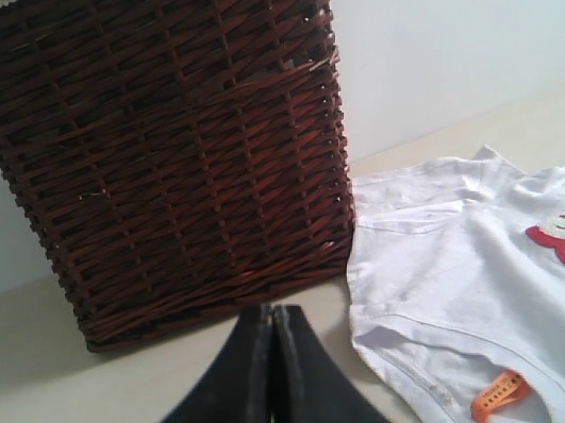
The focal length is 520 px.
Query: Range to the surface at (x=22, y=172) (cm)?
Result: 39.5 centimeters
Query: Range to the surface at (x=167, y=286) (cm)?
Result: 46.3 centimeters
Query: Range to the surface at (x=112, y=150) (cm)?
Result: 40.1 centimeters
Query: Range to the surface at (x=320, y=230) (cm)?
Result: 48.3 centimeters
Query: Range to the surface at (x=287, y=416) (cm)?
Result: 8.0 centimeters
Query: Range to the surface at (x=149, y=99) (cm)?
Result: 39.0 centimeters
